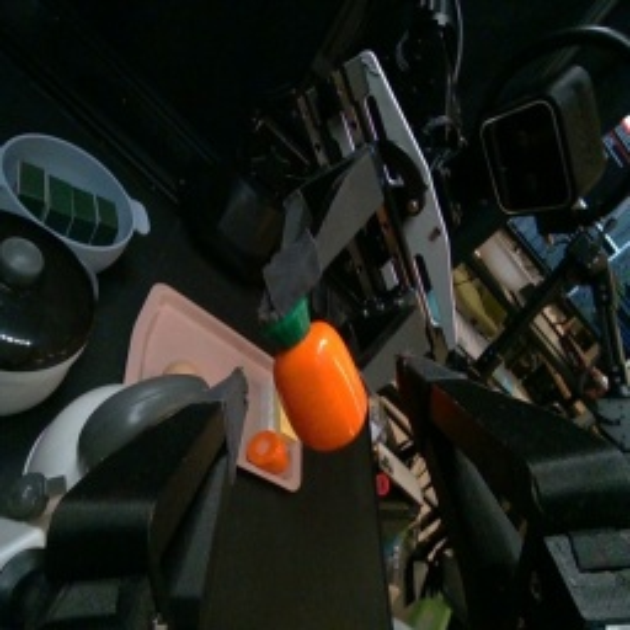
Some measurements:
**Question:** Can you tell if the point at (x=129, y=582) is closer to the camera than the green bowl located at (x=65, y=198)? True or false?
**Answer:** true

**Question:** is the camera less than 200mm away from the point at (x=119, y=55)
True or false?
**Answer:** false

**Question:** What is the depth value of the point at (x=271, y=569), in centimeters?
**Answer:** 36.9cm

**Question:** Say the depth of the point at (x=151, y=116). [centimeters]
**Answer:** 58.0cm

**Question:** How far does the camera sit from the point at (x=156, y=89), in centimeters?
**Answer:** 58.8cm

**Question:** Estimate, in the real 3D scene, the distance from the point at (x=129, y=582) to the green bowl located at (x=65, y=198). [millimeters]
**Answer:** 358mm

